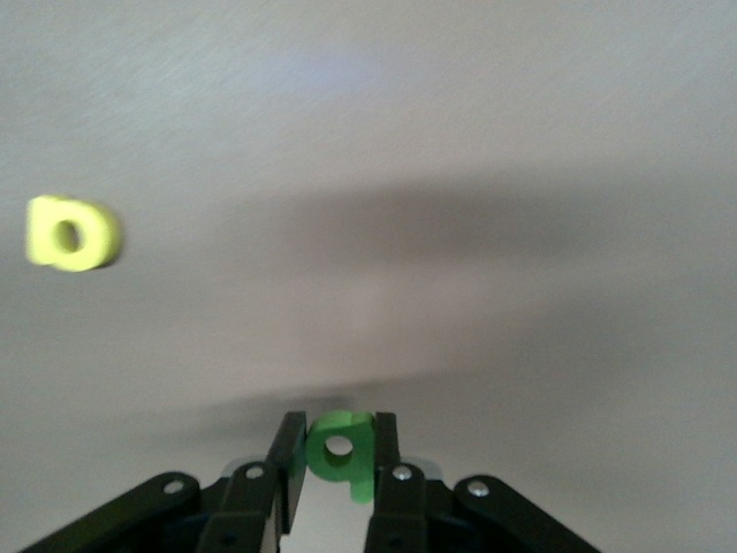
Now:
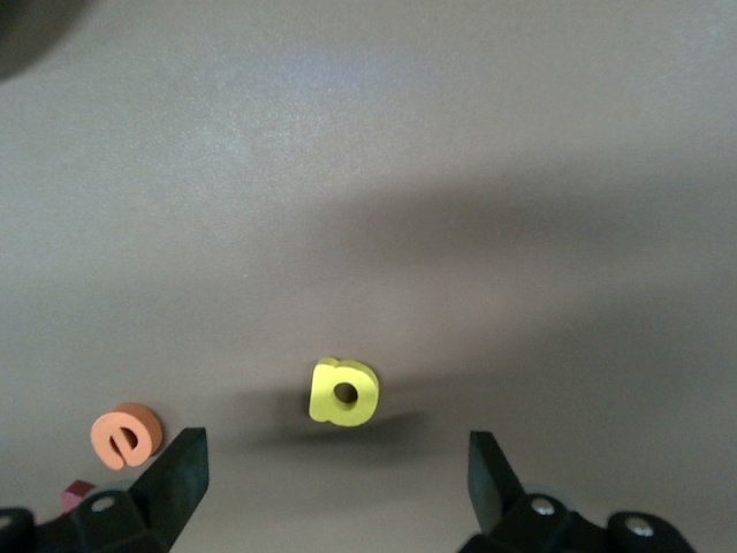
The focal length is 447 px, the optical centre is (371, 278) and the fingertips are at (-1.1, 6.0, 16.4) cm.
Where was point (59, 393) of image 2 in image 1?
out of view
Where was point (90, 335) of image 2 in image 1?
out of view
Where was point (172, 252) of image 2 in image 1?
out of view
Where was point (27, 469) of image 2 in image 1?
out of view
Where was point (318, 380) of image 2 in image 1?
[35, 215]
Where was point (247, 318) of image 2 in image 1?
out of view
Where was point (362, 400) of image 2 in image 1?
[88, 243]
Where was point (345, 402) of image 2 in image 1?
[70, 245]
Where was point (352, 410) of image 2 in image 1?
[77, 254]
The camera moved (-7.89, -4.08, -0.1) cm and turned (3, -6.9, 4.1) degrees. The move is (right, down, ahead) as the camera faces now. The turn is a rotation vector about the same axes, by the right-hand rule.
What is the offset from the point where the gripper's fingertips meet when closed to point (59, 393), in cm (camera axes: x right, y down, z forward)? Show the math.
Match in image 1: out of view, so can't triangulate
Estimated depth ≈ 18.1 cm
Right of the camera ≈ -12.8 cm
Down from the camera ≈ 4.7 cm
Offset = (right, down, depth) - fingertips = (-12.8, 4.7, 18.1) - (-1.1, 6.0, 16.4) = (-11.7, -1.3, 1.7) cm
Between the fingers? no
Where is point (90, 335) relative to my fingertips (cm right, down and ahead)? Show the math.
Match in image 1: out of view, so can't triangulate
Estimated depth ≈ 17.4 cm
Right of the camera ≈ -11.1 cm
Down from the camera ≈ 2.3 cm
Offset = (right, down, depth) - fingertips = (-11.1, 2.3, 17.4) - (-1.1, 6.0, 16.4) = (-10.0, -3.7, 1.0) cm
Between the fingers? no
